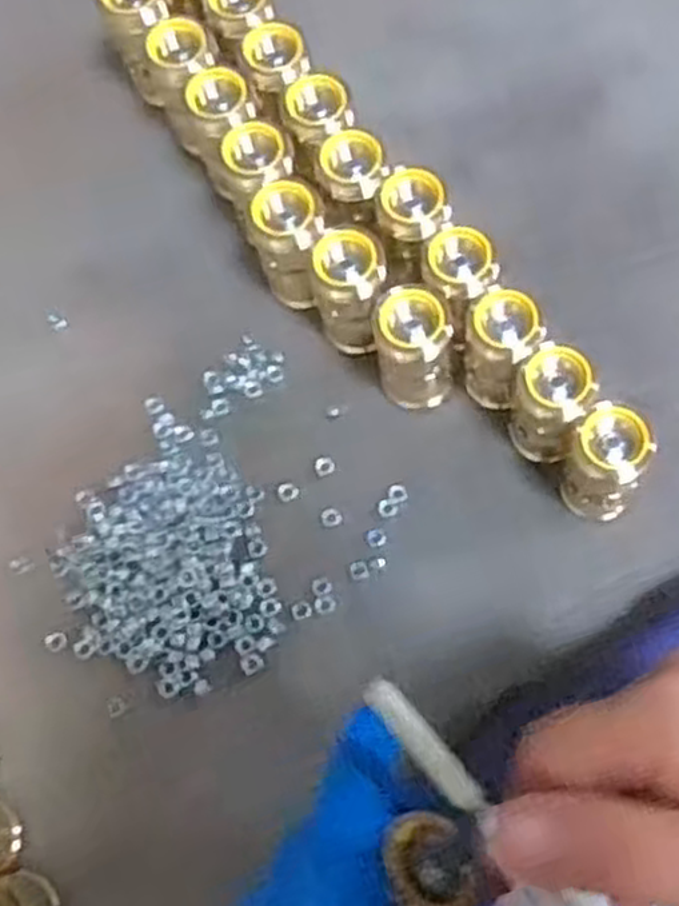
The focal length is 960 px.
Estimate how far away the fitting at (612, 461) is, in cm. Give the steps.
Endpoints: (631, 408), (577, 515)
Physical span ≈ 4.9 cm
Span in pixels = √((631 - 577)² + (515 - 408)²) = 120 px
Depth = focal length × physical span / span in pixels = 960 × 4.9 / 120 = 39.2 cm
